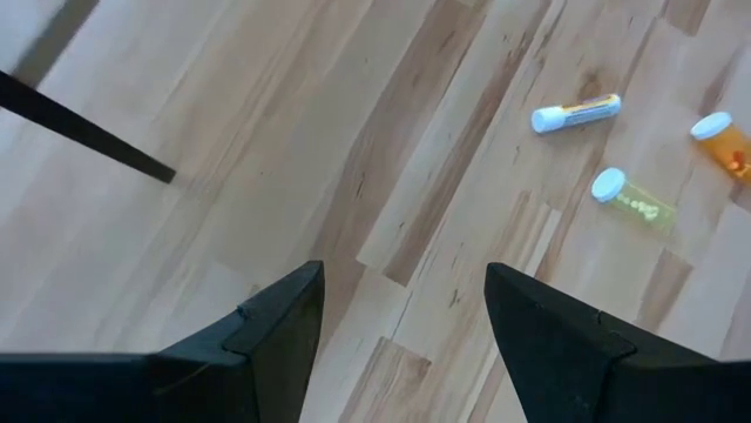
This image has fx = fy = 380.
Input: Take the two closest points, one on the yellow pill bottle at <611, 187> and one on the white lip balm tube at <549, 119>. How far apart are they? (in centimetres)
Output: Approx. 4.0 cm
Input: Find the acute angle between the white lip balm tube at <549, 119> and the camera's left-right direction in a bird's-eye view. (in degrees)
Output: Approx. 14 degrees
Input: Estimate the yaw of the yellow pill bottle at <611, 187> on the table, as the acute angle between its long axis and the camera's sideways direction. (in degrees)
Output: Approx. 20 degrees
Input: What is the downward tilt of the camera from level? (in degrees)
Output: Approx. 81 degrees
